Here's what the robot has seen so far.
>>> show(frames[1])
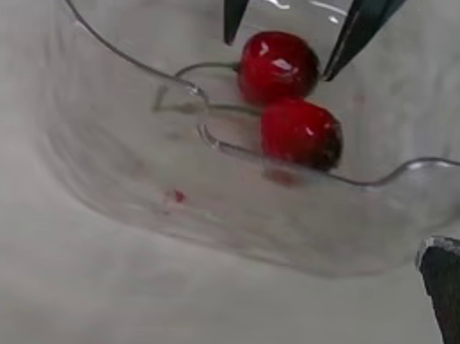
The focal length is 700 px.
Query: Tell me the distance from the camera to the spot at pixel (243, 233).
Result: Approx. 24.2 cm
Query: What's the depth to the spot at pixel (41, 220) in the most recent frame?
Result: Approx. 21.8 cm
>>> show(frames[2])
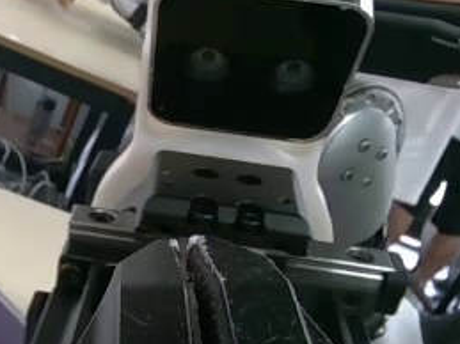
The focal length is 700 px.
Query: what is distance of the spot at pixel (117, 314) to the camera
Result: Approx. 7.0 cm
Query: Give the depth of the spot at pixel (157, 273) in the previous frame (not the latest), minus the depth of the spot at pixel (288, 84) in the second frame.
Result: 7.2 cm
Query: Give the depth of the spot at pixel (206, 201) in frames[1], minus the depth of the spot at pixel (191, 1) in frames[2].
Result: 11.2 cm
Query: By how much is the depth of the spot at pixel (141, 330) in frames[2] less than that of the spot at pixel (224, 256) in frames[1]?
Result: 16.6 cm
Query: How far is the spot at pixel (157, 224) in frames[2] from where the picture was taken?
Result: Approx. 15.0 cm
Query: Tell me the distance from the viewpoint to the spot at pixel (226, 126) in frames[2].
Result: Approx. 16.0 cm
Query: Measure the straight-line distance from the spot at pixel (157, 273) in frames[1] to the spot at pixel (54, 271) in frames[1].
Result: Approx. 3.3 cm
